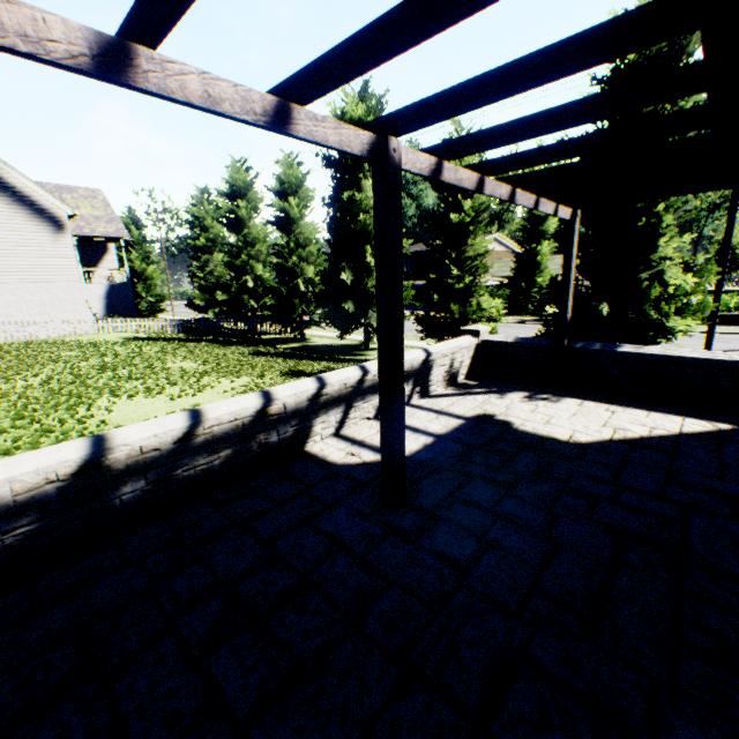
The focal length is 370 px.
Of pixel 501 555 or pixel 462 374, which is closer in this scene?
pixel 501 555

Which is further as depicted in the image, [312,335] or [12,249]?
[312,335]

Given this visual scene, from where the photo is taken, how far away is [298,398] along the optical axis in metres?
4.50

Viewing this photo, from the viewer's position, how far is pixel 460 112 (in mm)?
2297

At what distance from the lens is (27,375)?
384 inches

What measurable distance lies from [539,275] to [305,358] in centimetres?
2657

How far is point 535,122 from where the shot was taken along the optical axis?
2.73 metres

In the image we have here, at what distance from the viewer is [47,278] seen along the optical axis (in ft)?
60.4

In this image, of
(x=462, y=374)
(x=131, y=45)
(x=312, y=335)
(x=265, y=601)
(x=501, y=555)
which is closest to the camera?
(x=131, y=45)

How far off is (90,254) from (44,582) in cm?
3502

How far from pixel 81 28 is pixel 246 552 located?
10.3ft

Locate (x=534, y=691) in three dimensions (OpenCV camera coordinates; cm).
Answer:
(83, 162, 186)

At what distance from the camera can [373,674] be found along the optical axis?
197cm

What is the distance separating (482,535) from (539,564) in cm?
46

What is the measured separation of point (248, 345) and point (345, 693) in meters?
16.7

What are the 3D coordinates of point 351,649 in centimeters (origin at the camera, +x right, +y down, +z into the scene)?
(-10, 160, 211)

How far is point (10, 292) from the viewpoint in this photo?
57.5 feet

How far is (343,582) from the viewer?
2578 millimetres

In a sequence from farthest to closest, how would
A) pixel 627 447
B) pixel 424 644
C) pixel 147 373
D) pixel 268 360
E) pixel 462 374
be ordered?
pixel 268 360 → pixel 147 373 → pixel 462 374 → pixel 627 447 → pixel 424 644

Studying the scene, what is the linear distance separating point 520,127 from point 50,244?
23400 millimetres

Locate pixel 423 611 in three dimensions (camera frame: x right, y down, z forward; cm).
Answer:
(34, 153, 233)

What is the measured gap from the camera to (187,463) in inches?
142

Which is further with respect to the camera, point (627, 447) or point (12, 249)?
point (12, 249)
